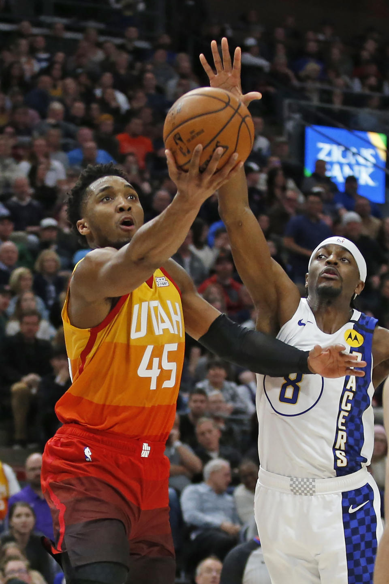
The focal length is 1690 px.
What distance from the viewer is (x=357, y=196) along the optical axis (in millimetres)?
25828

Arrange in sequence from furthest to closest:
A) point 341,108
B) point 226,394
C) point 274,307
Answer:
point 341,108 > point 226,394 > point 274,307

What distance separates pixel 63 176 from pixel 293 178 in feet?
22.8

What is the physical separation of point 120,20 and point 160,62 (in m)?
3.25

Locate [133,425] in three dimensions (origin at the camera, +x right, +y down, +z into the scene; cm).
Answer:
(-27, 59, 746)

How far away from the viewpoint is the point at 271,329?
8953mm

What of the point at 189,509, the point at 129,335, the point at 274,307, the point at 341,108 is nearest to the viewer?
the point at 129,335

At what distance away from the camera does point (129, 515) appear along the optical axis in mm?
7289

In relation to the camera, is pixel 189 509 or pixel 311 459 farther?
pixel 189 509

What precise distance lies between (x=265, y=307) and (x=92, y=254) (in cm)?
190

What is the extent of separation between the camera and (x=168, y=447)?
51.5 feet

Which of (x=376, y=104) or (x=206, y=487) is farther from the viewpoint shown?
(x=376, y=104)

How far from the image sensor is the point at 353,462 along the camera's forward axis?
827 cm

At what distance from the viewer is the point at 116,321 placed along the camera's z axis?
295 inches

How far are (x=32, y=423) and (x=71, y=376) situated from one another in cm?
824

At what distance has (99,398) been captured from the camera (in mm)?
7445

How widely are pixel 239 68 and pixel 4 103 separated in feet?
44.3

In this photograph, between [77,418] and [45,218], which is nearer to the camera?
[77,418]

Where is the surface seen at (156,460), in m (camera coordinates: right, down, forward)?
(-0.17, 0.76, 7.60)

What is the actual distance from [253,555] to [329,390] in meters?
3.98

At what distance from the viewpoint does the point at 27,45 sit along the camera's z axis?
931 inches

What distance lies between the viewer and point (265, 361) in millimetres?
8344

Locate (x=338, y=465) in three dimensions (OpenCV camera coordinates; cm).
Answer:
(70, 84, 821)
